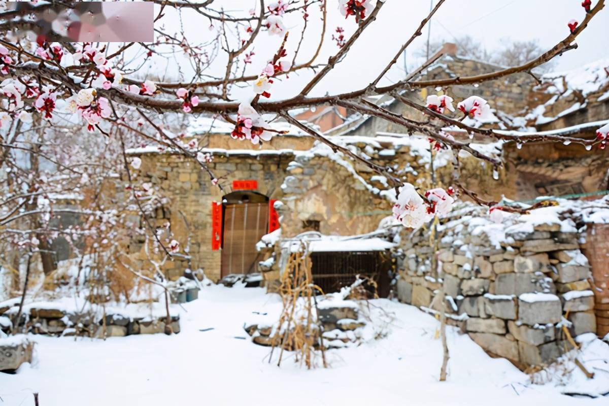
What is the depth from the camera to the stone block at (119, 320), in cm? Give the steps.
Edge pixels: (106, 319), (130, 321)
Real span parallel to the image plane ≈ 27.6 cm
Apparent span = √((130 − 106)² + (321 − 319)²) = 24 px
Focal length ≈ 380 px
Distance from the camera = focal length × real span ÷ apparent span = 380 × 27.6 ÷ 24 = 437.0 cm
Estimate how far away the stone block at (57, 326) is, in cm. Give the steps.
Edge pixels: (46, 327), (66, 326)
Real span parallel to the image plane ≈ 22.1 cm
Apparent span = √((66 − 46)² + (327 − 326)²) = 20 px
Distance from the camera = focal length × real span ÷ apparent span = 380 × 22.1 ÷ 20 = 419.9 cm
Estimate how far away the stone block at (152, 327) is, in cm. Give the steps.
Edge pixels: (139, 329), (164, 326)
Real span parallel to the image plane ≈ 29.5 cm
Apparent span = √((164 − 139)² + (329 − 326)²) = 25 px
Distance from the camera = focal length × real span ÷ apparent span = 380 × 29.5 ÷ 25 = 448.4 cm
